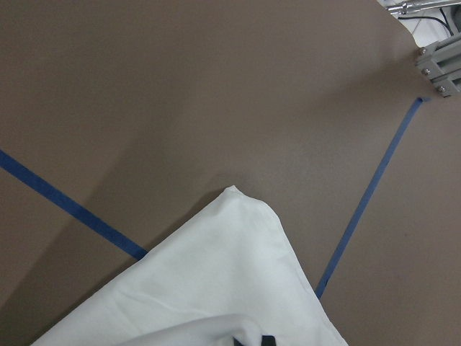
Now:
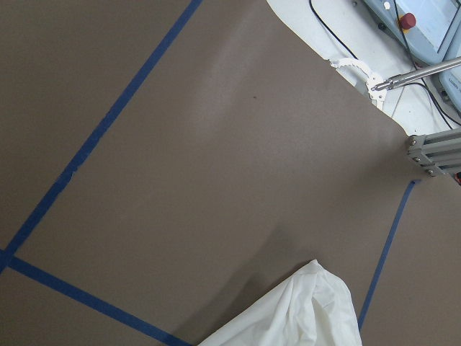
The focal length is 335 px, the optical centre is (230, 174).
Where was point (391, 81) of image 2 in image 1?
[404, 5]
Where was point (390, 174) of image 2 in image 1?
[392, 85]
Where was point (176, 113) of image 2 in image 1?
out of view
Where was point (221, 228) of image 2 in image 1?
[171, 99]
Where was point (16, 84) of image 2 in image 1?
out of view
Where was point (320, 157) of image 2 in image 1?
[305, 46]
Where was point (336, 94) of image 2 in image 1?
out of view
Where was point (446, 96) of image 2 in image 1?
out of view
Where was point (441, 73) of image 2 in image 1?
out of view
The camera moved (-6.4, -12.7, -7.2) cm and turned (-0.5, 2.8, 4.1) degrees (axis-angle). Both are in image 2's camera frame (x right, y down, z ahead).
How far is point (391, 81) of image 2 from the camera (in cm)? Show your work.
In image 1: (404, 5)
Lens distortion: small
Without the rotation = (404, 5) rotated by (0.5, -2.8, -4.1) degrees = (372, -6)
Parallax in y = -6 - 81 = -87 px
Pixels from centre = -6 - 174 = -180 px
Depth = (focal length · move down - pixels from centre · move ahead) / parallax = (335 · (-12.7) - (-180) · (-7.2)) / (-87) = (-4254.5 - 1296) / (-87) = -5550.5 / (-87) = 63.8 cm
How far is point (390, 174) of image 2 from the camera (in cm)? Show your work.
In image 1: (392, 85)
Lens distortion: small
Without the rotation = (392, 85) rotated by (0.5, -2.8, -4.1) degrees = (366, 73)
Parallax in y = 73 - 174 = -101 px
Pixels from centre = 73 - 174 = -101 px
Depth = (focal length · move down - pixels from centre · move ahead) / parallax = (335 · (-12.7) - (-101) · (-7.2)) / (-101) = (-4254.5 - 727.2) / (-101) = -4981.7 / (-101) = 49.3 cm
